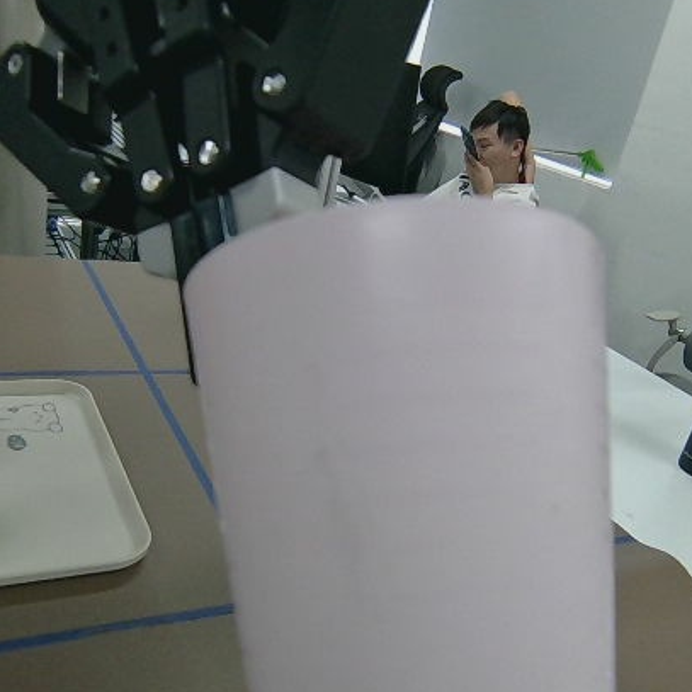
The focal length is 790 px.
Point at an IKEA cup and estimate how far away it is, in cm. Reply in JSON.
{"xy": [402, 369], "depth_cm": 13.3}
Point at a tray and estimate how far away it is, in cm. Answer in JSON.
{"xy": [38, 505], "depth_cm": 65.1}
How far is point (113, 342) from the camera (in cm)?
96.8
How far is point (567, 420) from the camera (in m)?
0.144
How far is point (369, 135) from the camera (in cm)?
18.8
